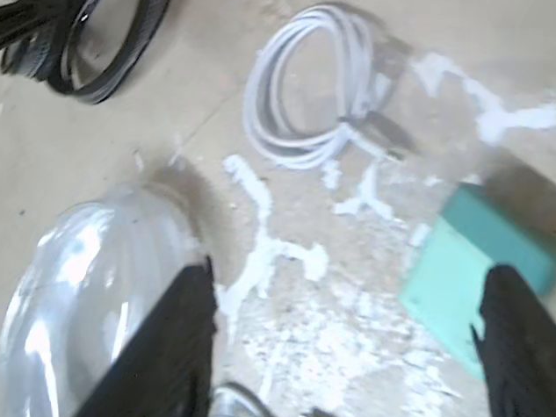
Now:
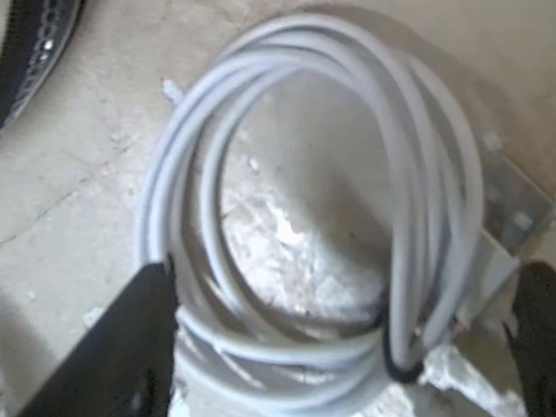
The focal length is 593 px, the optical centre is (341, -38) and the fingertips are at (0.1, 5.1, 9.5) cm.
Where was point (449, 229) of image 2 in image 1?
[358, 62]
